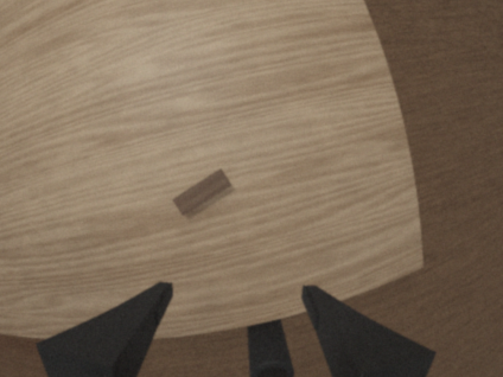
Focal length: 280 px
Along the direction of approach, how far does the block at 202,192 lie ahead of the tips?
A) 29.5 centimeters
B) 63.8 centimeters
A
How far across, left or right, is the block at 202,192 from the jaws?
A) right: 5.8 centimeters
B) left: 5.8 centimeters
B
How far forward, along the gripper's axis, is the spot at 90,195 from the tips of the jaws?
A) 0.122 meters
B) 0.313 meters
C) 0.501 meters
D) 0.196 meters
B
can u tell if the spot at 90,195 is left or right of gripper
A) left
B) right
A
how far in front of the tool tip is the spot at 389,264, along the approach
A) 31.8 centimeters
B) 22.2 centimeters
A
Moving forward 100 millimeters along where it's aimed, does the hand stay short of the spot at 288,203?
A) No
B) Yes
B
